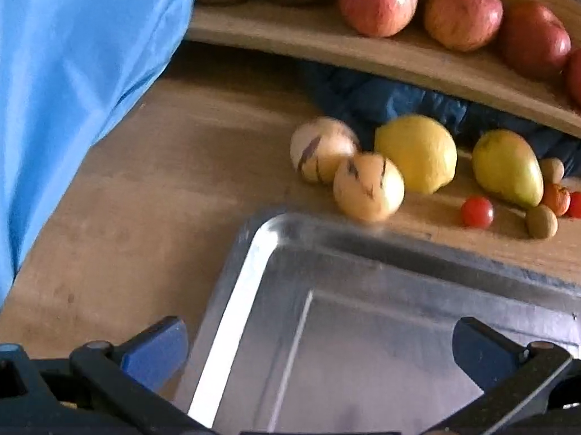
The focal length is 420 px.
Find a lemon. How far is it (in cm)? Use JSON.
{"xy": [414, 143], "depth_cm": 28.6}
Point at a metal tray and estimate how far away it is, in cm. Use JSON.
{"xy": [326, 327], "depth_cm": 24.8}
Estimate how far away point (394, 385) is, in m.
0.233
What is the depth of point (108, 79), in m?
0.250
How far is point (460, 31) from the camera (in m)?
0.297
